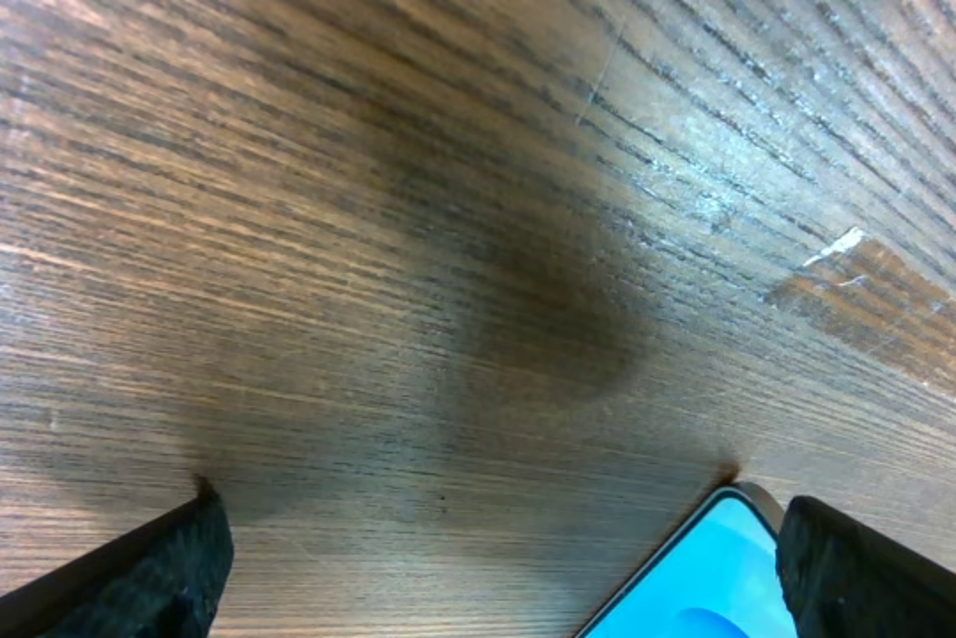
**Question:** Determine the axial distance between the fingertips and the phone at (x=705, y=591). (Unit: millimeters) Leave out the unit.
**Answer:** 25

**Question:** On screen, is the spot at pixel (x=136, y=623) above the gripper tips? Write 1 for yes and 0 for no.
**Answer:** 0

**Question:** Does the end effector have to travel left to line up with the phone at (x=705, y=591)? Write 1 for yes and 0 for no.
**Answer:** 0

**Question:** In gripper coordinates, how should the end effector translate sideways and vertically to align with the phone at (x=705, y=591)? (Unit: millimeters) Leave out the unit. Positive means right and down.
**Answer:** 48, 48

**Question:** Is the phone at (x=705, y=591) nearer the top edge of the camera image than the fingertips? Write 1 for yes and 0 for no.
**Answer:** 0

